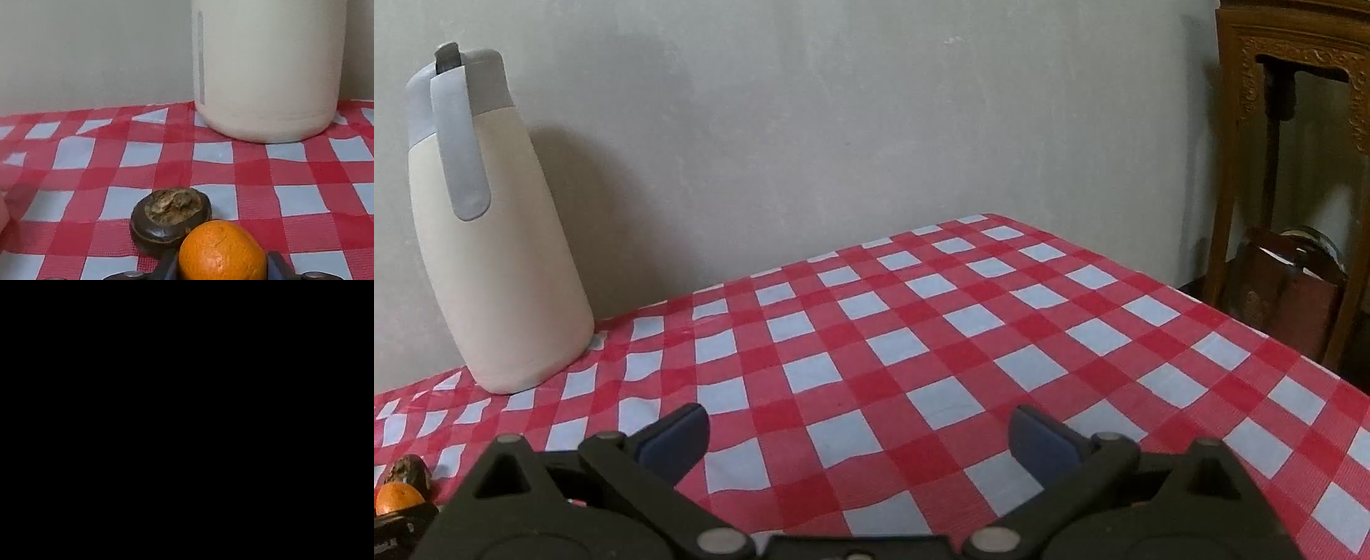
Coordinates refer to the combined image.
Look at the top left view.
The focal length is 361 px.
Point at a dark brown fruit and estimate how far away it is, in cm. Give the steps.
Location: (171, 220)
Edge pixels: (138, 244), (196, 190)
Apparent size = sqrt((196 - 138)^2 + (244 - 190)^2) = 79 px
Physical size: about 4.2 cm
Distance from the camera = focal length * physical size / apparent size = 361 * 4.2 / 79 = 19.2 cm
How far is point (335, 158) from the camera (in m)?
0.27
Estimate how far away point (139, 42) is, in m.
0.37
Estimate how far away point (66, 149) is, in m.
0.28
